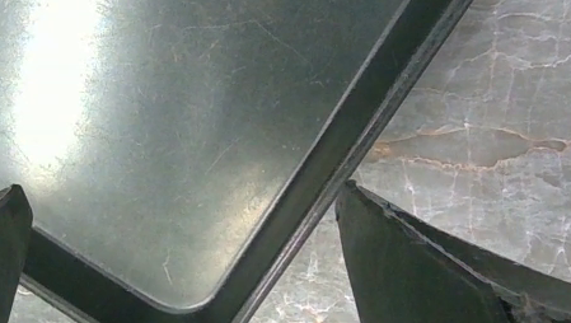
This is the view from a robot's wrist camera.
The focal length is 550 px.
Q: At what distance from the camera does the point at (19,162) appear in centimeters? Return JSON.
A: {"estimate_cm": 25.3}
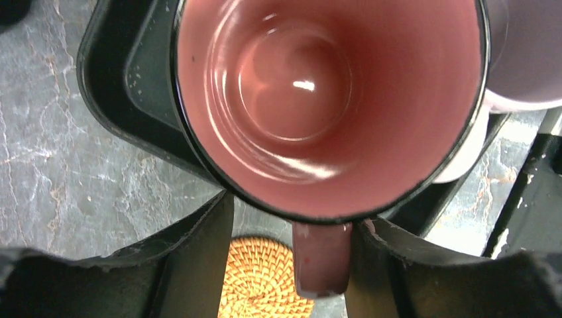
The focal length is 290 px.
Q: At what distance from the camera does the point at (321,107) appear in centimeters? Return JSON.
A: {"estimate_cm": 12.1}
